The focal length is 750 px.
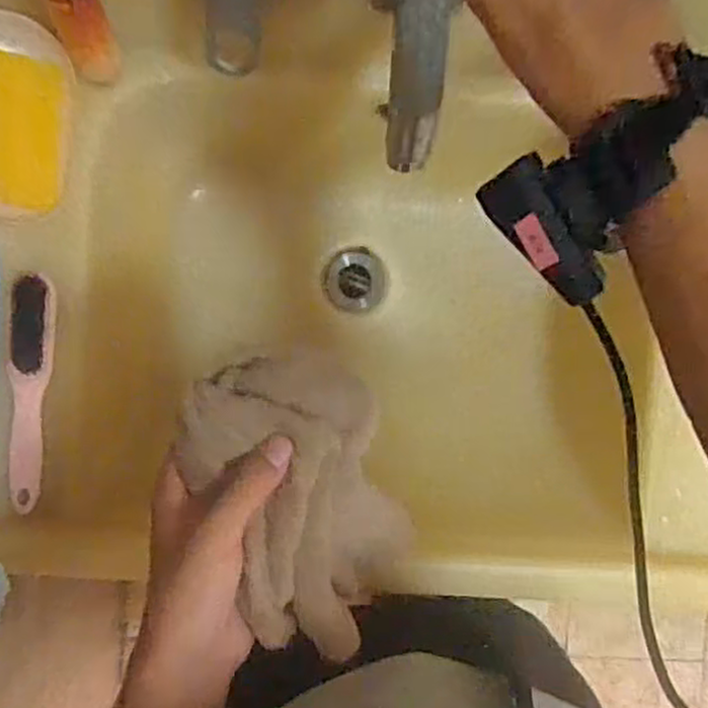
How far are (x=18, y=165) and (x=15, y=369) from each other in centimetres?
15.3

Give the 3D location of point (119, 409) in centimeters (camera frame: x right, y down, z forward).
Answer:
(-21.3, 5.4, 66.1)

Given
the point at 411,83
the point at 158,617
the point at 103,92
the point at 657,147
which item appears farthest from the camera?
the point at 103,92

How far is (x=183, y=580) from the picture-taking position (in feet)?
1.147

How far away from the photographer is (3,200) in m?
0.580

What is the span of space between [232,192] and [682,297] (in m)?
0.518

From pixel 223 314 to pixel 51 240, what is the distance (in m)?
0.216

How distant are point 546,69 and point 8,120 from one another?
16.66 inches

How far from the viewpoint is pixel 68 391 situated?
61.4 cm

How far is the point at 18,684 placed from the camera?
2.422ft

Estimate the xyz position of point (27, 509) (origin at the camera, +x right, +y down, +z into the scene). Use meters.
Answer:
(-0.265, 0.128, 0.573)

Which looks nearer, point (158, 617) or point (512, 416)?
point (158, 617)

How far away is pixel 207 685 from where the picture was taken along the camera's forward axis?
351 millimetres

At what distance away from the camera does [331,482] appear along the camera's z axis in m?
0.376

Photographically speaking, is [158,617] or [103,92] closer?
[158,617]

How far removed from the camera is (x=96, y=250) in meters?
0.634

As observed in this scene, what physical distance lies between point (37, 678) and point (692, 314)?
78.8 cm

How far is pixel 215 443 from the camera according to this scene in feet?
1.217

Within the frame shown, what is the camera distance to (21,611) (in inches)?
29.17

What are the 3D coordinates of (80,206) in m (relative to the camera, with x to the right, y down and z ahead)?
(-0.222, -0.112, 0.618)

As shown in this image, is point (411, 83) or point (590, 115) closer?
point (590, 115)

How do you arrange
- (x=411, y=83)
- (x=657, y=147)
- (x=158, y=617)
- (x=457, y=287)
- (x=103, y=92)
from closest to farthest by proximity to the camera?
(x=657, y=147), (x=158, y=617), (x=411, y=83), (x=103, y=92), (x=457, y=287)

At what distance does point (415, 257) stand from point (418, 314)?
5.7 cm
